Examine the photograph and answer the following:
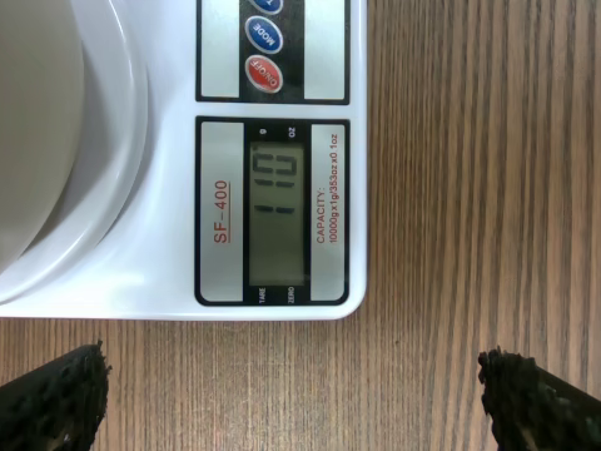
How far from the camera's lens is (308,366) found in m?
0.165

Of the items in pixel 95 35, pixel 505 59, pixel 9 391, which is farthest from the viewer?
pixel 505 59

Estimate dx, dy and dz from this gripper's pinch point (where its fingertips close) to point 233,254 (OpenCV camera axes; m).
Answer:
(-0.024, -0.023, 0.052)

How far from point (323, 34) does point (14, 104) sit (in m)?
0.105

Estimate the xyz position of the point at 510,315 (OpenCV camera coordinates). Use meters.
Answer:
(0.084, 0.036, 0.161)

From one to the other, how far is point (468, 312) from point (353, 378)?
0.176ft

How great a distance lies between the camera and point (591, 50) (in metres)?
0.158

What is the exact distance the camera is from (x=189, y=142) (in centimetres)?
14.6

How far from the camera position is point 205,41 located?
0.146 m

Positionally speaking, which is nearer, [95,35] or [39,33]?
[39,33]

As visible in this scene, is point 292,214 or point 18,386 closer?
point 18,386

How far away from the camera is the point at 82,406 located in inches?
3.38

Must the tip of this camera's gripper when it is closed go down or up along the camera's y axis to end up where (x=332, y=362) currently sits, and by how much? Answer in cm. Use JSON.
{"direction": "down", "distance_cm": 2.2}

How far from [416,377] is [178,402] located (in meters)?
0.098

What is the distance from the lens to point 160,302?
0.146 m

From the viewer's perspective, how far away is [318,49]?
0.488 feet

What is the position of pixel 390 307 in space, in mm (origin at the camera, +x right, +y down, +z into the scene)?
(36, 33, 163)

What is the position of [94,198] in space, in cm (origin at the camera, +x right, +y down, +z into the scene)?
(-6.8, -0.9, 13.5)

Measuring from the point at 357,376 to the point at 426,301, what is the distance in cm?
4.1

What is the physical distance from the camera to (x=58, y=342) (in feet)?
0.562

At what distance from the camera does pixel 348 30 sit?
149mm

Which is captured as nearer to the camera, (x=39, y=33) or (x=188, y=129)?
(x=39, y=33)

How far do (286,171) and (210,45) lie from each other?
5.2 cm

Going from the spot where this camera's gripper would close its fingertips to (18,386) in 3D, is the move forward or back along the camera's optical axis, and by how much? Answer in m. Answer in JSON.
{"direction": "back", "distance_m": 0.024}

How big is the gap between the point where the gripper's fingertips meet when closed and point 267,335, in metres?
0.073

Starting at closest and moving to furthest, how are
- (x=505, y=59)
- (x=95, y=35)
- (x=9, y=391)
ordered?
(x=9, y=391) < (x=95, y=35) < (x=505, y=59)

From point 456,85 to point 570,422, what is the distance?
130mm
